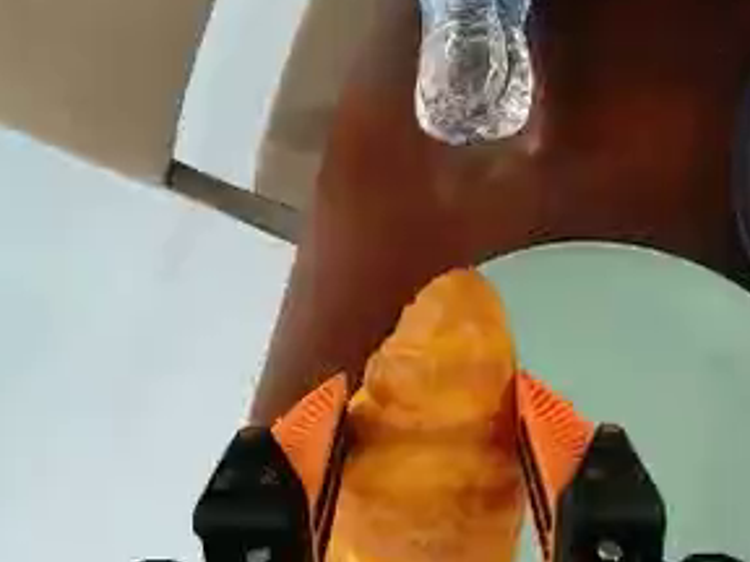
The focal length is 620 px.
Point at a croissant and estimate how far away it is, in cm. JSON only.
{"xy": [433, 500], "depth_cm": 15.3}
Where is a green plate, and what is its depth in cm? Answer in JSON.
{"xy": [746, 430], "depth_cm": 29.0}
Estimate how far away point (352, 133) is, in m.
0.407
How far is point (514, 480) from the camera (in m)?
0.161
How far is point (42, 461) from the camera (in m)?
1.346
